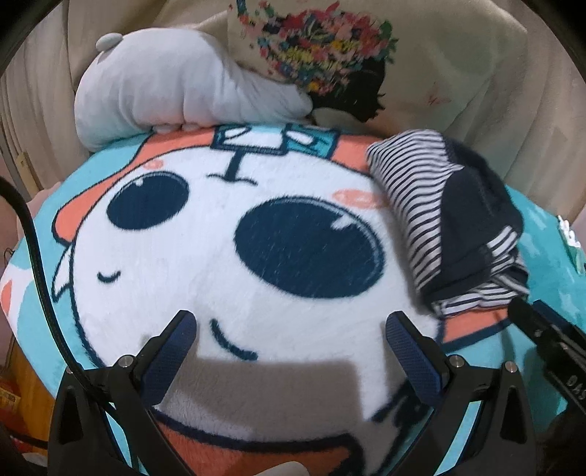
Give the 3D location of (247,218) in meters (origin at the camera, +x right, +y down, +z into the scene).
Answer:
(-0.033, -0.021, 0.166)

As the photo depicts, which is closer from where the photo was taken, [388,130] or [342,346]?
[342,346]

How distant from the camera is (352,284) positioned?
0.132 meters

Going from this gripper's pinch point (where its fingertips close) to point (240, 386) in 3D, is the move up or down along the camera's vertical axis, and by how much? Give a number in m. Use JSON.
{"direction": "down", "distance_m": 0.034}

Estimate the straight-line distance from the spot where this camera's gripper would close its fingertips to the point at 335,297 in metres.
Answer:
0.026

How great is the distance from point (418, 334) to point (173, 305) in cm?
13.2

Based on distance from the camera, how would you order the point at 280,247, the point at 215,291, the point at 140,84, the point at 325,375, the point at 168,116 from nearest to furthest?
the point at 325,375 < the point at 215,291 < the point at 280,247 < the point at 140,84 < the point at 168,116

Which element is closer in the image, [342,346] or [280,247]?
[342,346]

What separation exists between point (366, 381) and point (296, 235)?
10.4 cm

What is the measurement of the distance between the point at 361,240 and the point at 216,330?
0.367ft

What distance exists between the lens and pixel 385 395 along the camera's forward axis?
89 millimetres

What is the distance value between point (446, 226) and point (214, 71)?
0.294 m

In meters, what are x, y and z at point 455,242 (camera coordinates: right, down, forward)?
(0.096, -0.002, 0.107)

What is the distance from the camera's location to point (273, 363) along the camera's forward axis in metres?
0.102

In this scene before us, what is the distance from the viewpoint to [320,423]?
0.082 m

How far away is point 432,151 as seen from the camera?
14.9cm

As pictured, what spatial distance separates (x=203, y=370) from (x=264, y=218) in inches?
4.44

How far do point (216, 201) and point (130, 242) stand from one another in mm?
80

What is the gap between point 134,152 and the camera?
0.252m

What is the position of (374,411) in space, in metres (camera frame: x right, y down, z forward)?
(0.042, 0.082, 0.084)

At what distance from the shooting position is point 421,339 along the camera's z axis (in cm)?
7.8

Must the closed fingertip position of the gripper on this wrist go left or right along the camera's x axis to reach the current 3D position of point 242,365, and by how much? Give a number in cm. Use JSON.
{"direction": "left", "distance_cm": 2.4}

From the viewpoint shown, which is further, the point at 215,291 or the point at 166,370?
the point at 215,291

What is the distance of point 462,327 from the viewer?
109mm

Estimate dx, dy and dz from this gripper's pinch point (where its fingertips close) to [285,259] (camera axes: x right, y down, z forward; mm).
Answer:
(-4, -26, 13)

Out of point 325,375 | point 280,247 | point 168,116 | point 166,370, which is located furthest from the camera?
point 168,116

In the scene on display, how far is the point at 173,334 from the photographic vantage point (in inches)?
3.31
